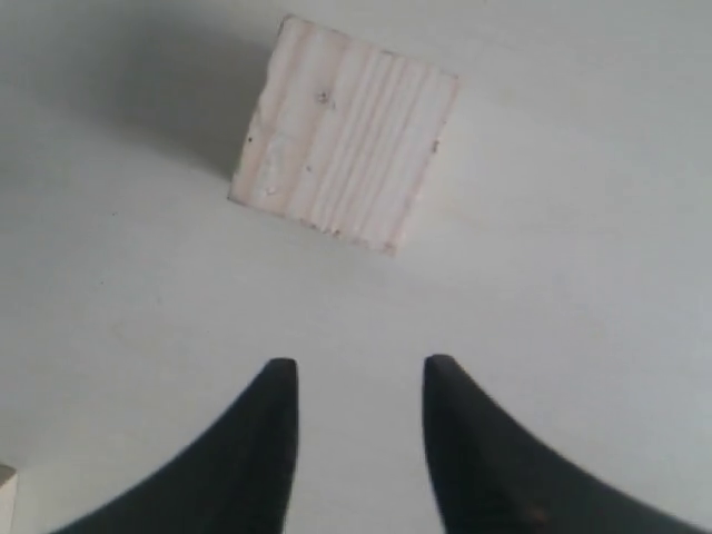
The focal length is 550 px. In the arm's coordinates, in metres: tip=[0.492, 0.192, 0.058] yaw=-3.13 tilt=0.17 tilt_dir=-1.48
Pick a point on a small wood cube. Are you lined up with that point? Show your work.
Small wood cube: pixel (349, 119)
Spot straight below the gripper: (358, 301)
Offset right in the image ≈ -0.004 m
Offset up in the image ≈ 0.062 m
Image right, in the arm's axes = (cos(yaw), sin(yaw)) = (cos(-3.13), sin(-3.13)) = (-1.000, -0.012)
Image up, in the arm's axes = (-sin(yaw), cos(yaw)) = (0.012, -1.000)
Move = offset right × image right + offset up × image up = -0.004 × (-1.000, -0.012) + 0.062 × (0.012, -1.000) = (0.005, -0.062) m
Target = tip + move = (0.492, 0.192) + (0.005, -0.062) = (0.497, 0.130) m
Length of the move = √(0.005² + (-0.062)²) = 0.062 m
Lined up (within 0.02 m)? 0.062 ≥ 0.02, so no
